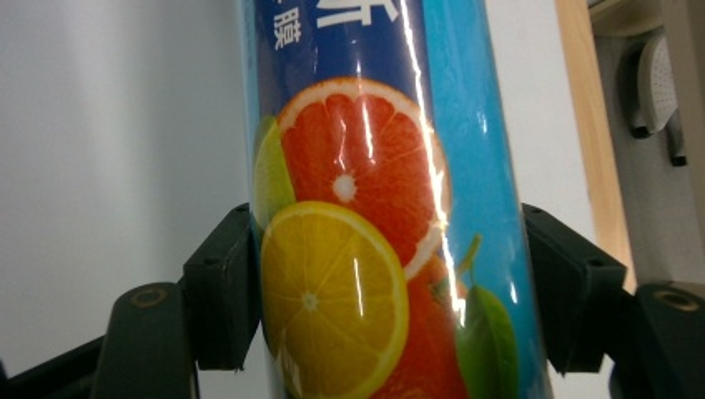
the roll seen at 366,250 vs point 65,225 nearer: roll seen at 366,250
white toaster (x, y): not visible
